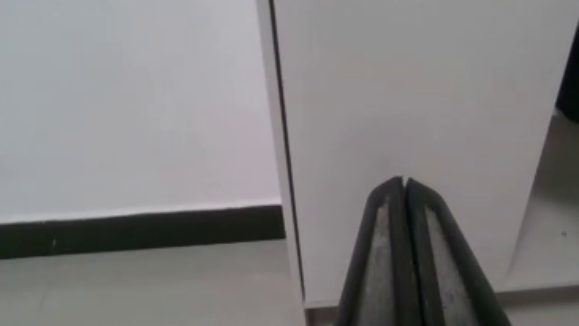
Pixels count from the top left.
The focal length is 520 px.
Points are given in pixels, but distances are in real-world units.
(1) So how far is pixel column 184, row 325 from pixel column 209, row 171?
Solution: 8.3in
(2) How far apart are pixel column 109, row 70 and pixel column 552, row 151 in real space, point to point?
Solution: 23.7in
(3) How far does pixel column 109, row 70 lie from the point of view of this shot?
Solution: 26.0in
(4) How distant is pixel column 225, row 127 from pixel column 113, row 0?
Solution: 7.4in
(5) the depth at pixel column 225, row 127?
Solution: 27.7in
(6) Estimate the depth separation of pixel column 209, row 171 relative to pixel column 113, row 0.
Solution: 5.1in
